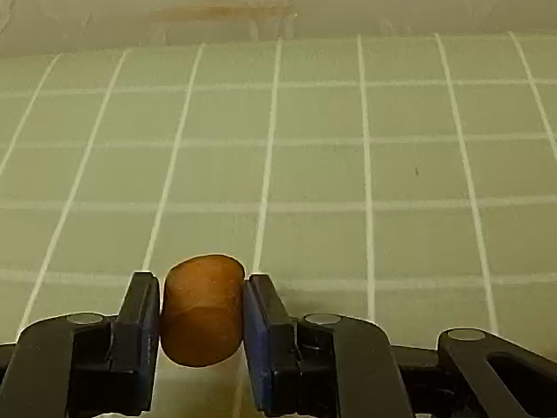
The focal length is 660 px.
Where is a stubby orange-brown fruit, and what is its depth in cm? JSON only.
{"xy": [200, 310], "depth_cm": 12.3}
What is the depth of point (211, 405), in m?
0.175
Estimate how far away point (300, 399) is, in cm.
9.1
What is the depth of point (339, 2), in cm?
31.8
